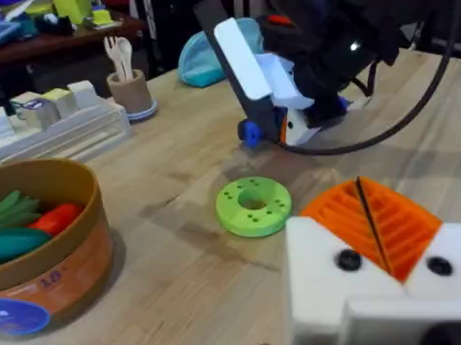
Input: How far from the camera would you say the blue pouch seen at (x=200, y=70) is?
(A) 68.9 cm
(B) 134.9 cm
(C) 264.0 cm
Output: A
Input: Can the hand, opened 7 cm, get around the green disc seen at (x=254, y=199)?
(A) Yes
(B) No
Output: B
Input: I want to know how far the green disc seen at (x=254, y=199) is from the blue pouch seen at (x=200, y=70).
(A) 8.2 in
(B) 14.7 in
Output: B
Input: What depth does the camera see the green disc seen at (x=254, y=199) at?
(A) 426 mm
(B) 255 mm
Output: A
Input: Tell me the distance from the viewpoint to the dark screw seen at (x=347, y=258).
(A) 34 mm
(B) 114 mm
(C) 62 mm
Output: B
